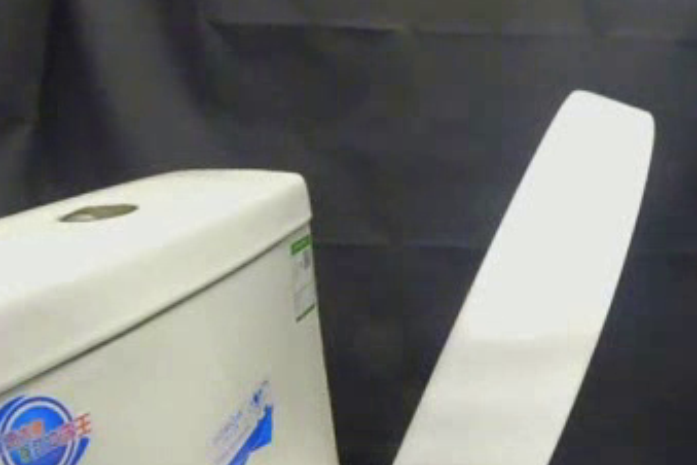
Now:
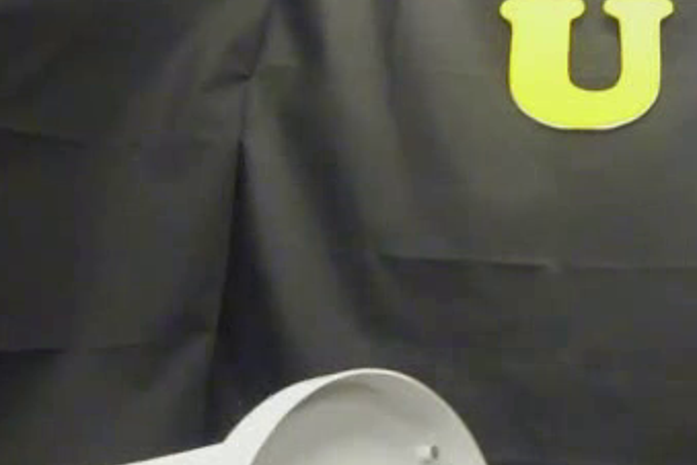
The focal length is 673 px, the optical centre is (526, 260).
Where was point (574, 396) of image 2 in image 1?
[421, 172]
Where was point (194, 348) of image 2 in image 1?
[12, 143]
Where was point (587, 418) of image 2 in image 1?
[435, 197]
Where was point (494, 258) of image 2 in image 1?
[335, 27]
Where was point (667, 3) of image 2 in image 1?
out of view
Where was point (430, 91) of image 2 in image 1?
out of view
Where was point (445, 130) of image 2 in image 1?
out of view
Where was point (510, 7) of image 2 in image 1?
out of view
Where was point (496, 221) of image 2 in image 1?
out of view
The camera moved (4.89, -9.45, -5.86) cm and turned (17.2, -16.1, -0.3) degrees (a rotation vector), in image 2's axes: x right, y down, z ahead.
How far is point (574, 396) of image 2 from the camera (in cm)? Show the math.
Same point in image 1: (421, 172)
Lens distortion: too large to triangulate
Estimated depth ≈ 103.9 cm
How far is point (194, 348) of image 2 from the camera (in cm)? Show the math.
Same point in image 1: (12, 143)
Lens distortion: too large to triangulate
Estimated depth ≈ 106.5 cm
